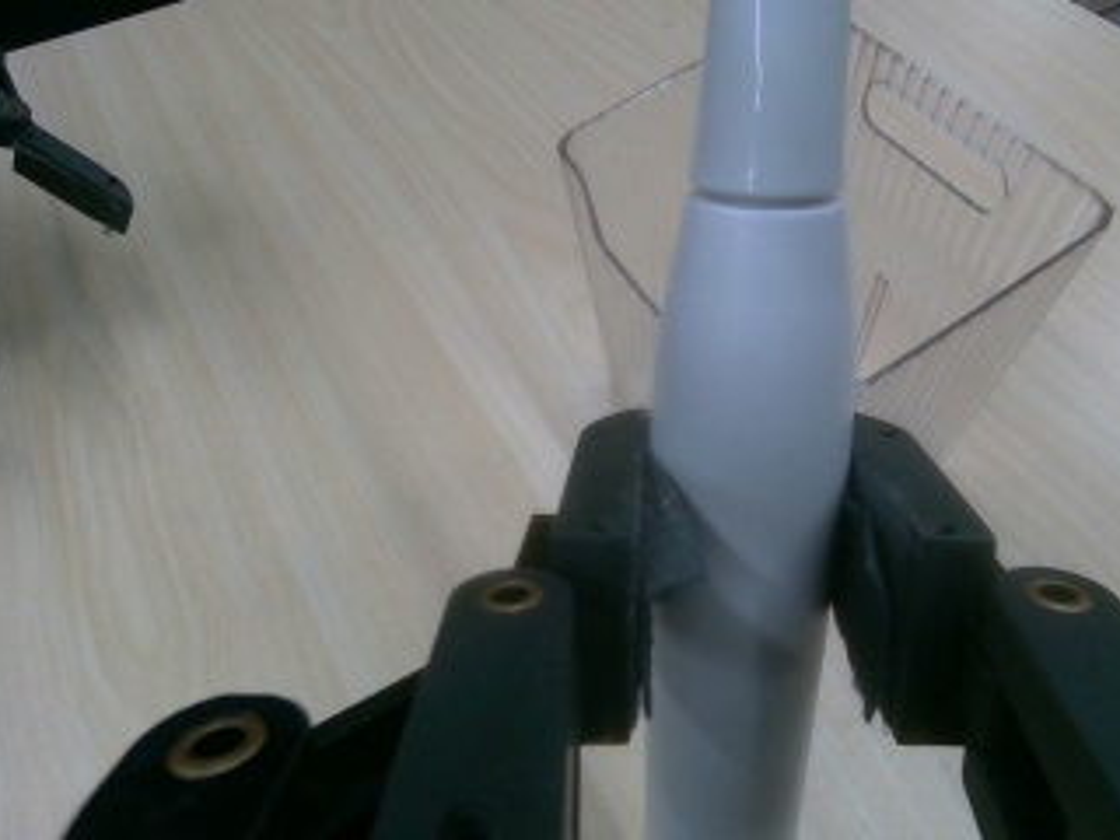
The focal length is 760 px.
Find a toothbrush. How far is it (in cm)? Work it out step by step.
Pixel: (754, 379)
Edge pixels: (652, 418), (852, 421)
Apparent size = √((852 - 652)² + (421 - 418)²) = 200 px
True size ≈ 2.3 cm
Distance from the camera = focal length × true size / apparent size = 760 × 2.3 / 200 = 8.7 cm
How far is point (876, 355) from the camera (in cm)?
27.4
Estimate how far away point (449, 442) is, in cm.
27.7
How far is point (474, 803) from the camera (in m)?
0.048
